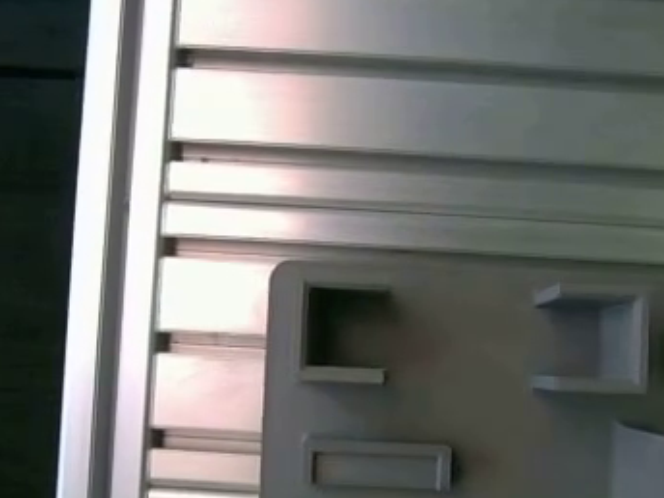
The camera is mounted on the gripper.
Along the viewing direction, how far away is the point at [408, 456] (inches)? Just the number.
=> 11.5
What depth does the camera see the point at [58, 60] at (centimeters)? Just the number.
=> 124.7
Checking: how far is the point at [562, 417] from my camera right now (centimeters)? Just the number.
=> 30.0
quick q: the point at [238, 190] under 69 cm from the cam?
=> yes
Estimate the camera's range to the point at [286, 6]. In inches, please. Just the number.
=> 13.2
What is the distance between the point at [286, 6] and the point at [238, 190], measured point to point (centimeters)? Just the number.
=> 8.0
